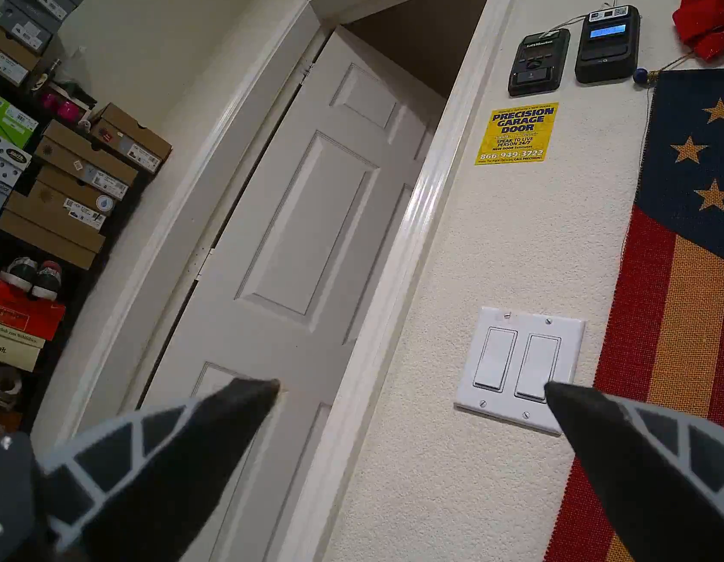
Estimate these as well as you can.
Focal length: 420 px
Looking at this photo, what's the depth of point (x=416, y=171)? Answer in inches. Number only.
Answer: 59.0
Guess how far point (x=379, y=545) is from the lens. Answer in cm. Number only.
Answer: 41.1
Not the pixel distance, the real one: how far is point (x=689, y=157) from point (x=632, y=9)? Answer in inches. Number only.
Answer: 10.8
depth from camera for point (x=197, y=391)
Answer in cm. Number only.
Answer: 113.4
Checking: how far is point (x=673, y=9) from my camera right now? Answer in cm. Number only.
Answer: 46.9
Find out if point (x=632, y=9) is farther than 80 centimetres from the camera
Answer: Nope
